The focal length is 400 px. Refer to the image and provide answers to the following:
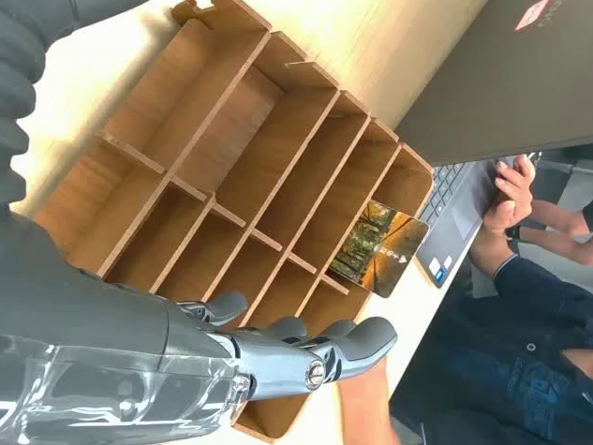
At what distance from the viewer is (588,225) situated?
1624mm

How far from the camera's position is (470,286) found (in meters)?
0.870

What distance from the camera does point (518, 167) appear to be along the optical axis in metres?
0.608

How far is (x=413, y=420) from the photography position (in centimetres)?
75.4

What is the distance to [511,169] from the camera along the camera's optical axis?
1.978 ft

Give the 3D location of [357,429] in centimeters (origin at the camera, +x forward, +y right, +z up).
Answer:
(49.8, 7.6, -25.9)

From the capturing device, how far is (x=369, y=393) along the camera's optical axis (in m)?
0.486

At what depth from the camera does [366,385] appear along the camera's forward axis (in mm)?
483

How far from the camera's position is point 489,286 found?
85.5cm

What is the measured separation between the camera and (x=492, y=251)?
0.810 meters
